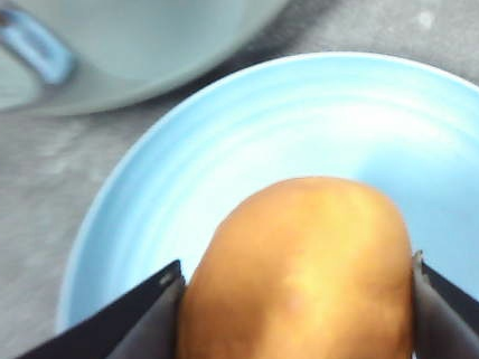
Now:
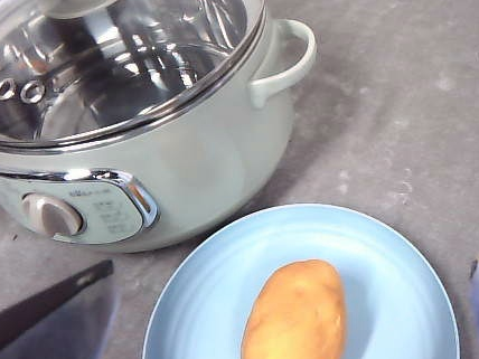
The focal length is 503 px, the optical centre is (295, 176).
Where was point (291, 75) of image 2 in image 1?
out of view
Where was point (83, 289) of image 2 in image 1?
on the gripper
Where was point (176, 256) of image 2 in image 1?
[130, 123]
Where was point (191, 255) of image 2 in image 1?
[145, 138]
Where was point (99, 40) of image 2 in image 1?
out of view
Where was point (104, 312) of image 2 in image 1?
on the gripper
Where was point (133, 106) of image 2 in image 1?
out of view
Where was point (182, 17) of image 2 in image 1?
out of view
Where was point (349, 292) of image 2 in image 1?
[424, 221]
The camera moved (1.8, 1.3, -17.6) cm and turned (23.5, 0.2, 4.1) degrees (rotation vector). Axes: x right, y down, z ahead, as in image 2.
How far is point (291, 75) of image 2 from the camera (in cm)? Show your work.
Match in image 1: out of view, so can't triangulate
Estimated depth: about 33.5 cm
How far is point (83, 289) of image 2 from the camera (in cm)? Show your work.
Match in image 1: it moves with the camera, so can't triangulate
Estimated depth: about 9.1 cm
